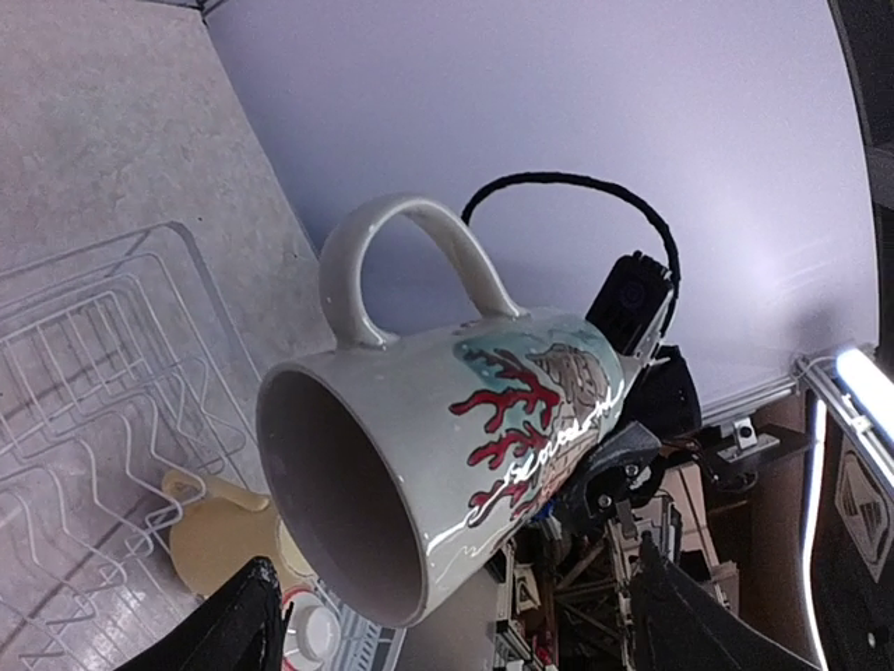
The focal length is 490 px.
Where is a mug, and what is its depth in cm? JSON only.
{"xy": [411, 448], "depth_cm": 12.1}
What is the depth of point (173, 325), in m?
0.420
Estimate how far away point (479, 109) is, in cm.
67.3
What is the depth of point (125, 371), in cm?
35.0
